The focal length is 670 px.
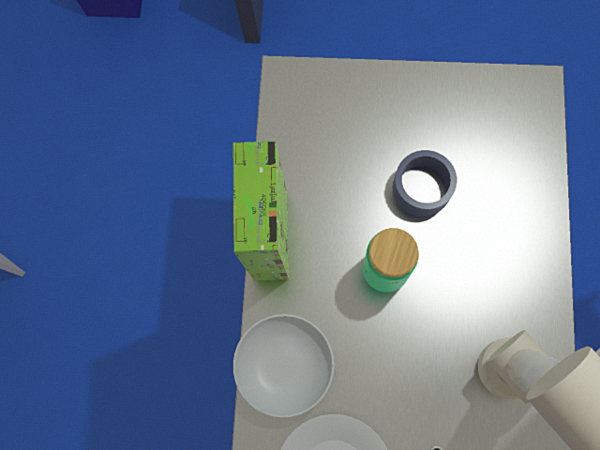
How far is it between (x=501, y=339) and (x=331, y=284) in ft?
0.885

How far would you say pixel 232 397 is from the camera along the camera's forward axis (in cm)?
179.7

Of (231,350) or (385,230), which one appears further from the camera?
(231,350)

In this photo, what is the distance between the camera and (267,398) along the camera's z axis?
1003 mm

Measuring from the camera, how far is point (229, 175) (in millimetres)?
1949

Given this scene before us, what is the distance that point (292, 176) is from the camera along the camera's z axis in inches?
43.32

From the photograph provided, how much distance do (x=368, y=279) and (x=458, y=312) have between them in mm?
153

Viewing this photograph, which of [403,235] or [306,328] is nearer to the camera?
[403,235]

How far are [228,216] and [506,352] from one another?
1.151 meters

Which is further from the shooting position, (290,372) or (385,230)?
(290,372)

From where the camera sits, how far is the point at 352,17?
2056 millimetres

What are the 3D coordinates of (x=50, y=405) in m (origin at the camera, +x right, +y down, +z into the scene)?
(-0.676, 0.488, 1.813)

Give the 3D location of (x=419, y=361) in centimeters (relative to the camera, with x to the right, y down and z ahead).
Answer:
(18.3, 20.9, 102.0)

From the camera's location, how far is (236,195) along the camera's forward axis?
0.858 meters

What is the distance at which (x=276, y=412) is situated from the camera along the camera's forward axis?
0.980 m

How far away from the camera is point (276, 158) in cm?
87.0

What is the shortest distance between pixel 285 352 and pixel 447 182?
0.372 m
